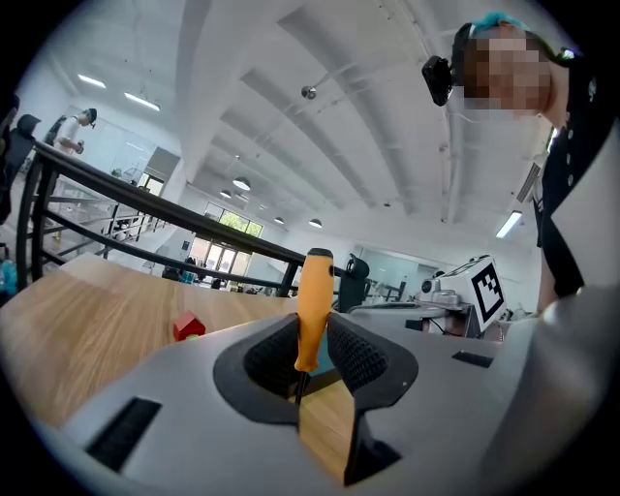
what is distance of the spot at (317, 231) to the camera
about 6.30m
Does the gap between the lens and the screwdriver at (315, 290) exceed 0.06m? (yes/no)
yes
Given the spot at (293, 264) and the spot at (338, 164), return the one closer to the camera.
the spot at (293, 264)
